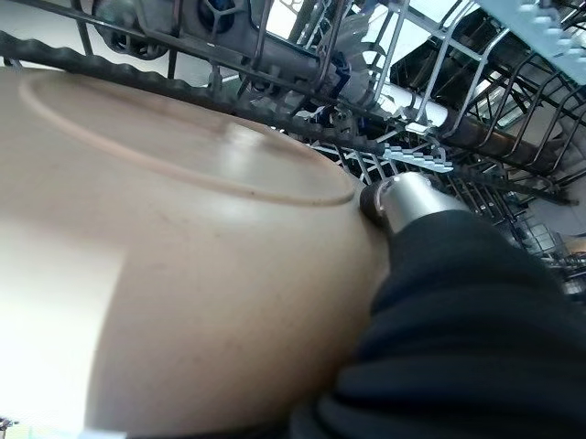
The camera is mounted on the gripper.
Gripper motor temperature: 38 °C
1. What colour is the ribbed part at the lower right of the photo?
Black
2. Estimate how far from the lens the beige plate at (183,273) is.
60 mm.
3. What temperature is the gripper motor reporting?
38 °C
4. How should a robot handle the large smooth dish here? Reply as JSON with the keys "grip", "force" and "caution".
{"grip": "hold it by the edge", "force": "gentle but firm", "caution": "avoid knocking it against the wire rack"}
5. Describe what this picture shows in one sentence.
A close-up view from a gripper shows a large, smooth beige dish beside the dark wire racks of what looks like a dishwasher, with a black ribbed part with a metallic tip on the right.
